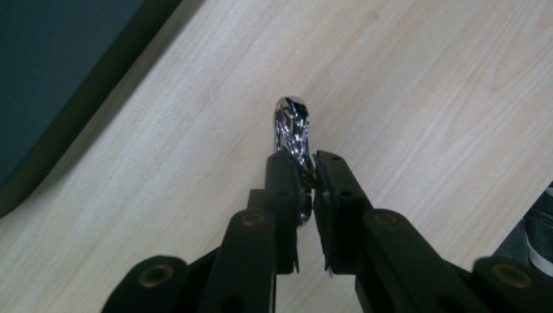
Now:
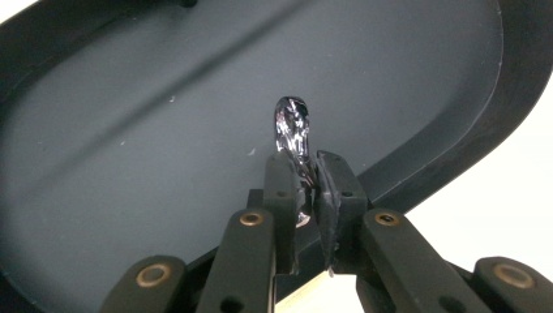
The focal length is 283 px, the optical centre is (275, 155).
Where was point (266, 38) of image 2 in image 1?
out of view
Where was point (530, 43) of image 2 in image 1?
out of view
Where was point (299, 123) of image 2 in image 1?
moved
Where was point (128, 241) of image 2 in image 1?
out of view
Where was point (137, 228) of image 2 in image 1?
out of view
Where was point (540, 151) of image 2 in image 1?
out of view
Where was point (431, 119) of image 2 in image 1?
out of view
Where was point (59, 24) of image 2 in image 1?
out of view
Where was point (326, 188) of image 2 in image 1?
on the gripper
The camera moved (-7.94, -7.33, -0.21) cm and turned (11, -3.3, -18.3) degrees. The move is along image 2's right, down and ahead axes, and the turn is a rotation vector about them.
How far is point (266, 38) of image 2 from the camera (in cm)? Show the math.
Match in image 1: out of view, so can't triangulate
Estimated depth ≈ 14.6 cm
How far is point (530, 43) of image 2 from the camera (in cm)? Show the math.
Match in image 1: out of view, so can't triangulate
Estimated depth ≈ 14.4 cm
